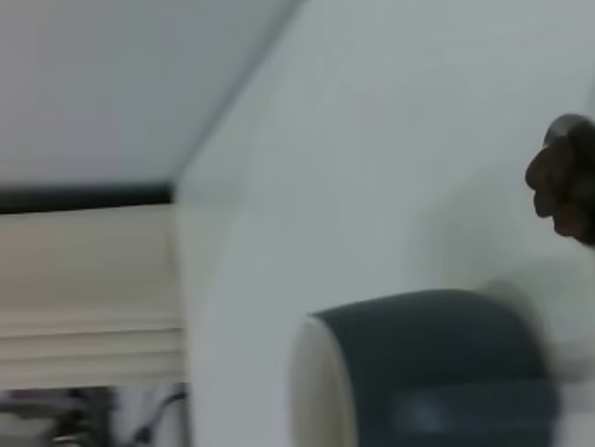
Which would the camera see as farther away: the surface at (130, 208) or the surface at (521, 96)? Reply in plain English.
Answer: That would be the surface at (130, 208).
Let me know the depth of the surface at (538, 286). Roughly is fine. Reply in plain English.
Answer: The camera is 41 centimetres from the surface at (538, 286).
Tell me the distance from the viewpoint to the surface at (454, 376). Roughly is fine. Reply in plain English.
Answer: 37 centimetres.
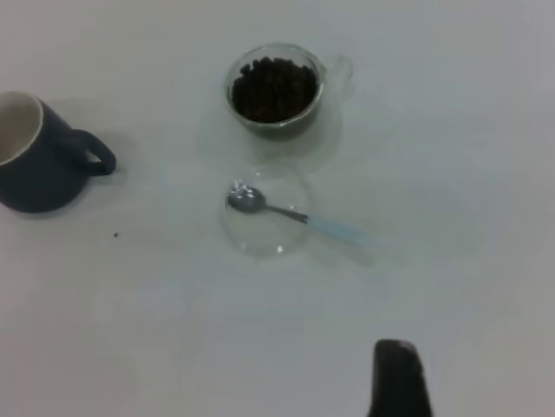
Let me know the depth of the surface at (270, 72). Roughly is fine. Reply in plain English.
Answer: The camera is 55 centimetres from the surface at (270, 72).
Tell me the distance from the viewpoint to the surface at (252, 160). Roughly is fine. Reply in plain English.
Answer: 59 centimetres.
